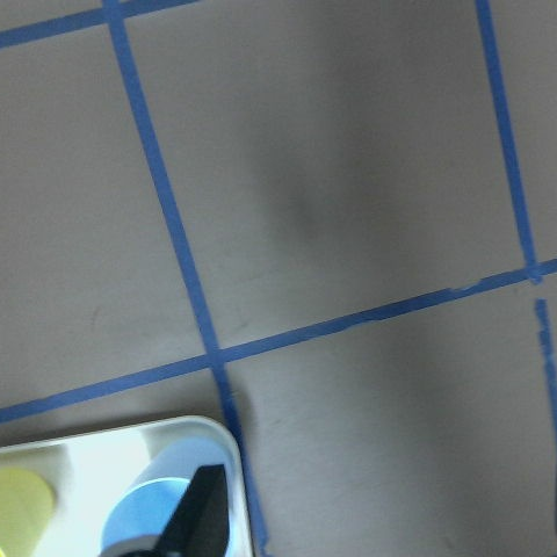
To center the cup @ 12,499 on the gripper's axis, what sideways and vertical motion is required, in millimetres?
230 left / 105 down
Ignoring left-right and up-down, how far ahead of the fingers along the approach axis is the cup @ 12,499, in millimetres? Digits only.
174
